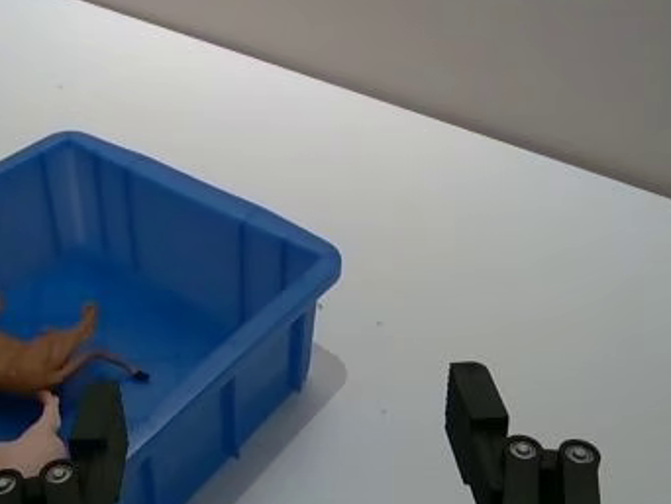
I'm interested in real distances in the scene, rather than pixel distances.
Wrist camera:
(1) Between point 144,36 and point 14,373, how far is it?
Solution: roughly 41.7 cm
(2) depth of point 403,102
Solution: roughly 60.5 cm
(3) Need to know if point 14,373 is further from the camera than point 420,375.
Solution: no
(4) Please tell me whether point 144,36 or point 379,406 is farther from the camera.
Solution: point 144,36
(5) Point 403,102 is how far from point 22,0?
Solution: roughly 39.2 cm
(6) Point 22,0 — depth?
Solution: roughly 71.0 cm
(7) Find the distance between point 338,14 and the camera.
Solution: roughly 59.4 cm
